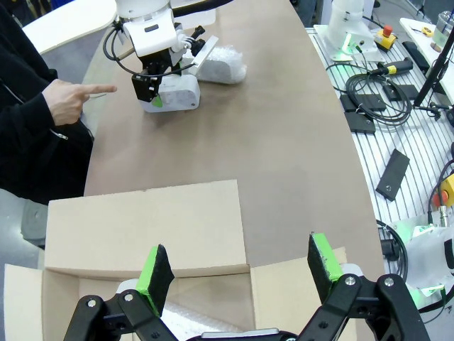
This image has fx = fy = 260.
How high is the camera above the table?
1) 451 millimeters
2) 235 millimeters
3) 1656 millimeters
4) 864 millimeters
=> 1
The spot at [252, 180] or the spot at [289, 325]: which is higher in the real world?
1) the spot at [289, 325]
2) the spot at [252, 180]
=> 1
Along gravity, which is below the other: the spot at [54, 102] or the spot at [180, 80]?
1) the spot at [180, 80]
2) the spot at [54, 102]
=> 1
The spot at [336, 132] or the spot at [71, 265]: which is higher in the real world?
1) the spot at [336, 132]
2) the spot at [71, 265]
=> 2
